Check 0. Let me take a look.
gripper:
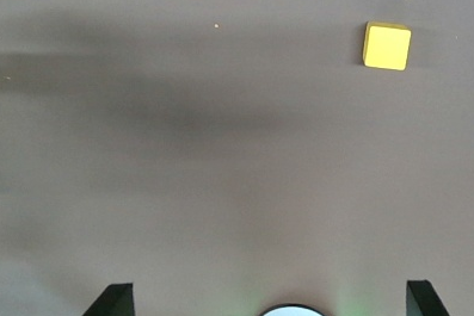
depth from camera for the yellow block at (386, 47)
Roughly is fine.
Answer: 0.56 meters
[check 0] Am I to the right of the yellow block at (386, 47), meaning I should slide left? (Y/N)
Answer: N
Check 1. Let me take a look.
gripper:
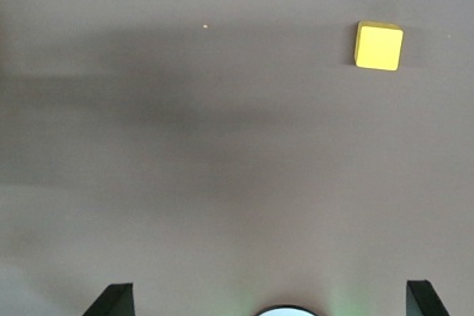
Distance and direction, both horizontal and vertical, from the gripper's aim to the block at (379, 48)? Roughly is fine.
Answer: right by 0.11 meters, then up by 0.10 meters
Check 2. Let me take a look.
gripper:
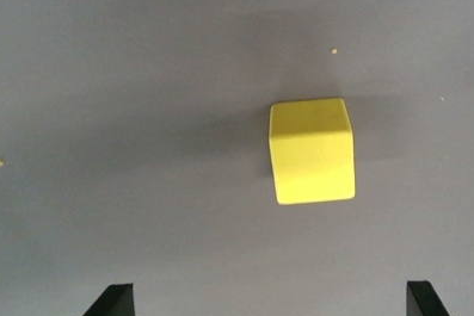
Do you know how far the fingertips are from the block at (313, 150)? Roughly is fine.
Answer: 0.12 meters
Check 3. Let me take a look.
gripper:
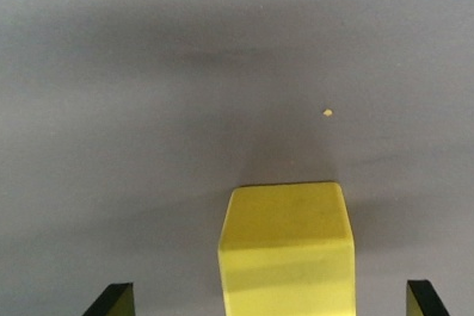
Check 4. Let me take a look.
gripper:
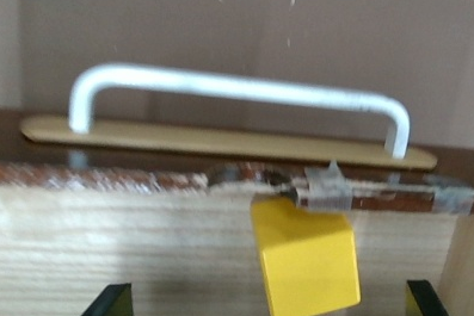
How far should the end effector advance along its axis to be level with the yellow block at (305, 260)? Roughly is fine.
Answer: 0.06 meters
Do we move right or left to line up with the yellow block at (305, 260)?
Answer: right
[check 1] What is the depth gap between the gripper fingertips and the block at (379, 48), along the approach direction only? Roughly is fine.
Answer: 0.40 meters
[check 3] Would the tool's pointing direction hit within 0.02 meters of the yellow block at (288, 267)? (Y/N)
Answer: Y
